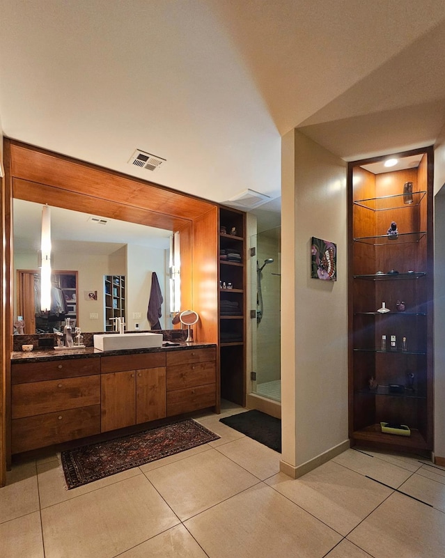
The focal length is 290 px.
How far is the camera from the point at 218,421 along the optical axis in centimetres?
316

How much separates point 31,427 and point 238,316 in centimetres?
231

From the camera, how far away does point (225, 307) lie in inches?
142

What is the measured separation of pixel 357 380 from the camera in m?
2.61

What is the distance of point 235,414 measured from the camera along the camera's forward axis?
133 inches

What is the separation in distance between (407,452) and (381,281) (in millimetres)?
1459

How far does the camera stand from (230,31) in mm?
1333

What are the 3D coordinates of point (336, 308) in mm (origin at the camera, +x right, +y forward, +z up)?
(967, 2462, -247)

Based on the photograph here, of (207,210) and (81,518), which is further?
(207,210)

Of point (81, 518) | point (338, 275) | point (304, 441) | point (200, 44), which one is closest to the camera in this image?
point (200, 44)

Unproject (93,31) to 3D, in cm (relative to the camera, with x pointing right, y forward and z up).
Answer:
(-59, 132, 113)

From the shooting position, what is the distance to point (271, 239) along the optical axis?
3.85 m

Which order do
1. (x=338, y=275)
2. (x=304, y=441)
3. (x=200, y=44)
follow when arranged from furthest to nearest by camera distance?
(x=338, y=275) → (x=304, y=441) → (x=200, y=44)

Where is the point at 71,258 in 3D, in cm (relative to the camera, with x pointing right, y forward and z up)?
(-165, 318, 22)

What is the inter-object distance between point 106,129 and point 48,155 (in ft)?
2.04

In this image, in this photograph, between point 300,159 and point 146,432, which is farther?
point 146,432

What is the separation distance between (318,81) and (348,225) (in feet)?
4.36

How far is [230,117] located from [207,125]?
181 mm

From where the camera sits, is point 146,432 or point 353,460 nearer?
point 353,460

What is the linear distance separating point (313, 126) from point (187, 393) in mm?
2781

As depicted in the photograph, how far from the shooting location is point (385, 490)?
1.91m

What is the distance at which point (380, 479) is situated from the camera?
2.04 m

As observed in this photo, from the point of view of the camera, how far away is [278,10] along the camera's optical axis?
4.07ft
